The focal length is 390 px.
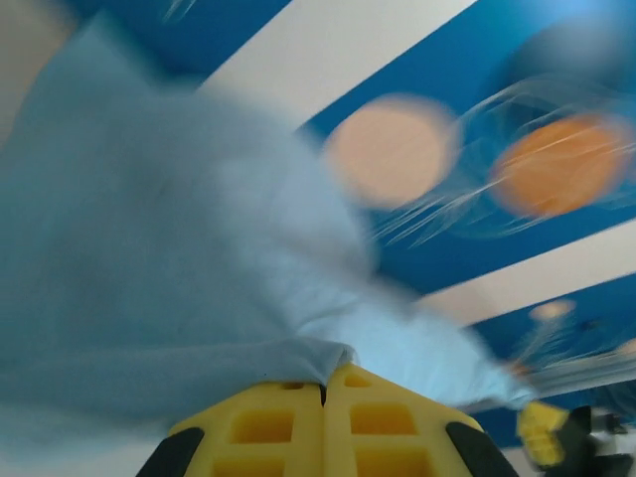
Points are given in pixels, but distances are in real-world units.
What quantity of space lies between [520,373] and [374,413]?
3.278ft

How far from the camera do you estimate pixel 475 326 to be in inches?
31.72

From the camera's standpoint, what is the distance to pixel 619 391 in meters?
0.817

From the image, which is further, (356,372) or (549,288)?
(549,288)

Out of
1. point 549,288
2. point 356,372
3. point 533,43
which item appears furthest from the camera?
point 549,288

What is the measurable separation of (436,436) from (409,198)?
567 millimetres

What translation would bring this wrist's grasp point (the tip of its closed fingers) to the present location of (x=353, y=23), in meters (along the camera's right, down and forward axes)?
(0.039, -0.283, 0.355)

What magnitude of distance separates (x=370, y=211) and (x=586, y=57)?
336 mm

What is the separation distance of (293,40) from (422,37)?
0.499ft

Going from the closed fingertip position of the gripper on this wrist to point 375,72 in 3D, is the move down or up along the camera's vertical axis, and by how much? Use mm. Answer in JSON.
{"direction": "up", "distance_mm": 241}

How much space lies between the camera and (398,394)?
0.074 metres

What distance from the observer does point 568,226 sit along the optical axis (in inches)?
24.00

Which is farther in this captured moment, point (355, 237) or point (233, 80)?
point (355, 237)

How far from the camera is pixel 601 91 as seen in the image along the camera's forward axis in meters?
0.470

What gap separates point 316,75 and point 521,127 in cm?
27.7

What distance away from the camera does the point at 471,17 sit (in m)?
0.431

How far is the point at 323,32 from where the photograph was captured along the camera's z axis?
1.504 feet

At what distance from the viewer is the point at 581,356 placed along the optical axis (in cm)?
84.5

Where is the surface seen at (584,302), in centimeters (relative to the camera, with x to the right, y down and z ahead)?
(49.9, 12.1, 72.5)

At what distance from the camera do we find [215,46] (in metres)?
0.481

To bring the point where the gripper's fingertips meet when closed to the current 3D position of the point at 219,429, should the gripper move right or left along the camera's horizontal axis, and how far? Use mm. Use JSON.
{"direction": "left", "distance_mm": 18}

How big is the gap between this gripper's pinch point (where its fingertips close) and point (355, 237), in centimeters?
55.5

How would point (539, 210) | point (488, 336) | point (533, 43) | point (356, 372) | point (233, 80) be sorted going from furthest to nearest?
point (488, 336)
point (539, 210)
point (233, 80)
point (533, 43)
point (356, 372)

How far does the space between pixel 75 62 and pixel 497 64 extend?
1.651 ft

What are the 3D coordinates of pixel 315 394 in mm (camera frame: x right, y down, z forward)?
(-1, 30, 75)

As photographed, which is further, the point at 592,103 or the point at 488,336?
the point at 488,336

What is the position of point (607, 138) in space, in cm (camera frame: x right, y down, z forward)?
(38.0, -13.0, 50.8)
